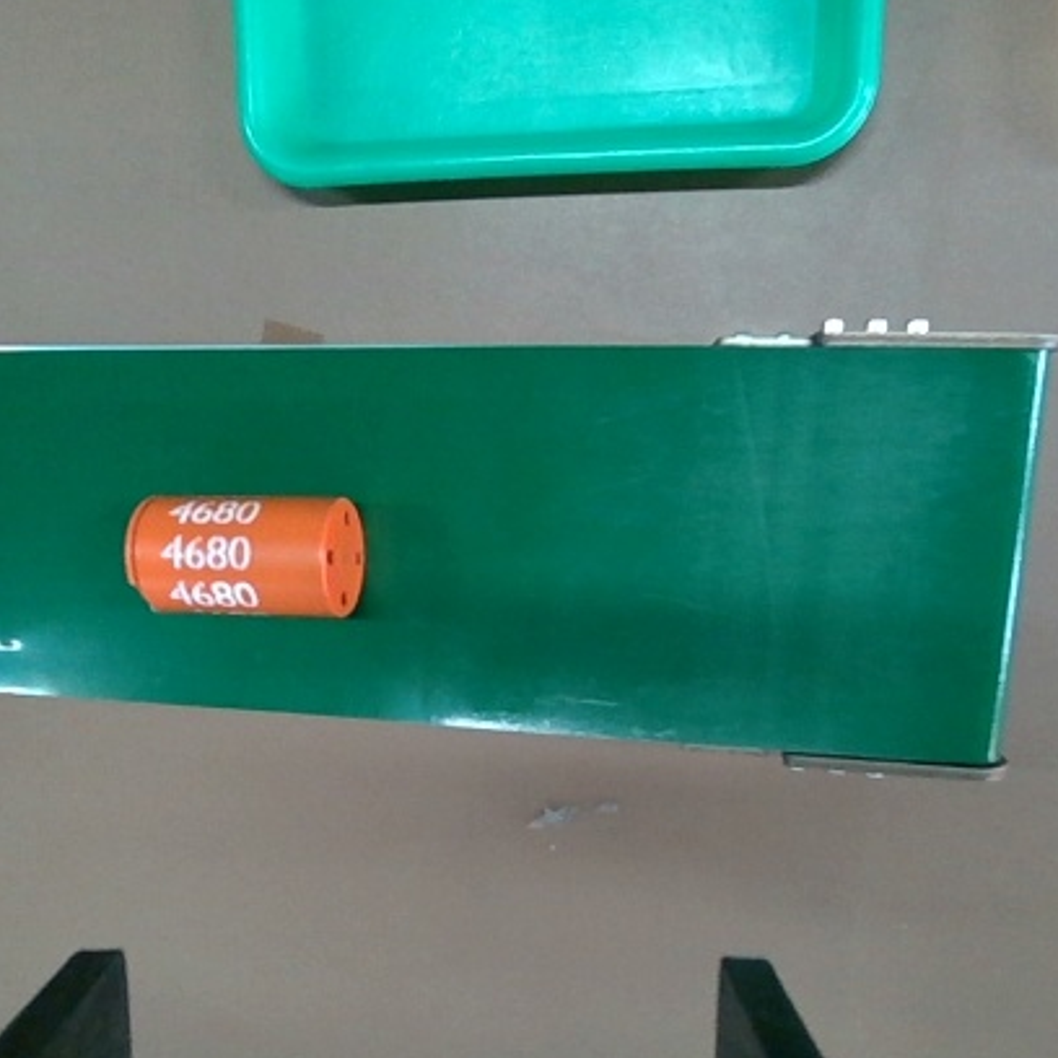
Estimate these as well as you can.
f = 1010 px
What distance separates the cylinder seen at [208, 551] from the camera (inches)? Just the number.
14.5
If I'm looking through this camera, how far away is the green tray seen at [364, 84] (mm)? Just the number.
425
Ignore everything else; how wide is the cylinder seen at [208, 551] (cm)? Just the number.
4.4
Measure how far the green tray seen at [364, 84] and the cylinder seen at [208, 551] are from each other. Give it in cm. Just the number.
21.6
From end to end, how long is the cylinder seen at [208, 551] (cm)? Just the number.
9.0
